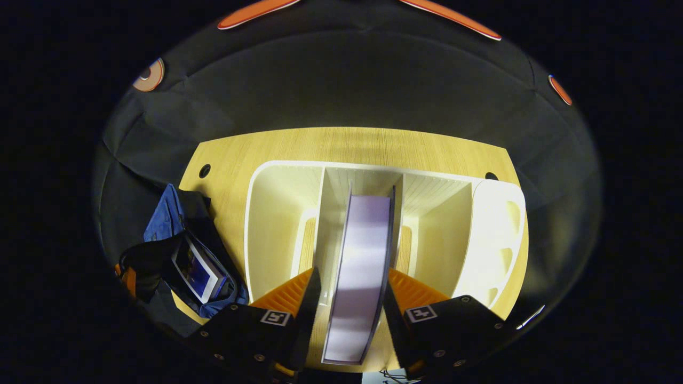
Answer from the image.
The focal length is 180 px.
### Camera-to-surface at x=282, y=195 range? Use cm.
About 24.4 centimetres

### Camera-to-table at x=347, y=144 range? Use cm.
About 38.7 centimetres

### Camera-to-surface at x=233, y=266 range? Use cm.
About 29.8 centimetres

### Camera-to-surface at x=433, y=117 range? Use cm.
About 28.6 centimetres

